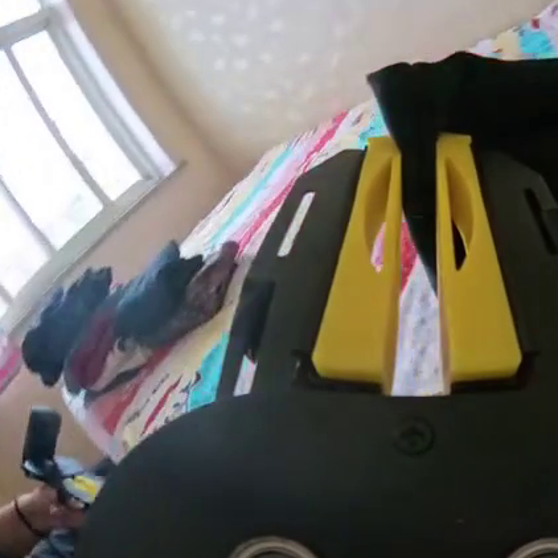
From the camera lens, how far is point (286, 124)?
2.139m

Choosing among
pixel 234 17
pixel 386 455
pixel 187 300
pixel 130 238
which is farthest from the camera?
pixel 130 238

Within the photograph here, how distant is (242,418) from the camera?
0.062m

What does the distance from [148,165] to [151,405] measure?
2.017 metres

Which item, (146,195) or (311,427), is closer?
(311,427)

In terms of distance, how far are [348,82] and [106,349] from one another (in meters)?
1.608

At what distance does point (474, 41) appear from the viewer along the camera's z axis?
121.1 cm

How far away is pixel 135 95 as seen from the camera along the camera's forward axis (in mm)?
2291

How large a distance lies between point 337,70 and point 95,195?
5.594 ft

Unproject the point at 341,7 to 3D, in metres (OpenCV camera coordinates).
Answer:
(0.221, -1.254, 1.409)

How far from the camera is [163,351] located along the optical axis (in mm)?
1117

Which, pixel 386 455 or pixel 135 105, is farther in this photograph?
pixel 135 105

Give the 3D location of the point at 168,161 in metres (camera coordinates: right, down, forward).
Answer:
(-0.774, -0.723, 2.447)

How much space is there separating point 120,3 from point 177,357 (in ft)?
8.044

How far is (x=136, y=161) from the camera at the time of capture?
2499 millimetres

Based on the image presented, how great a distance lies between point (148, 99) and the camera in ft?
7.688

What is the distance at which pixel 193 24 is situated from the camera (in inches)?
75.91

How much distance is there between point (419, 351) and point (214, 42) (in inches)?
84.69

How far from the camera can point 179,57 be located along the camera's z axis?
7.128 feet

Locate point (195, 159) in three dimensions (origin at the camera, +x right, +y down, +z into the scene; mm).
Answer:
(-613, -780, 2532)

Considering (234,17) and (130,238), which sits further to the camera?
(130,238)

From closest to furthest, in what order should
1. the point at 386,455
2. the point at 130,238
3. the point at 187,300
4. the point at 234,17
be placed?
the point at 386,455 → the point at 187,300 → the point at 234,17 → the point at 130,238

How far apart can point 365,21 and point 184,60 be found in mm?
1304
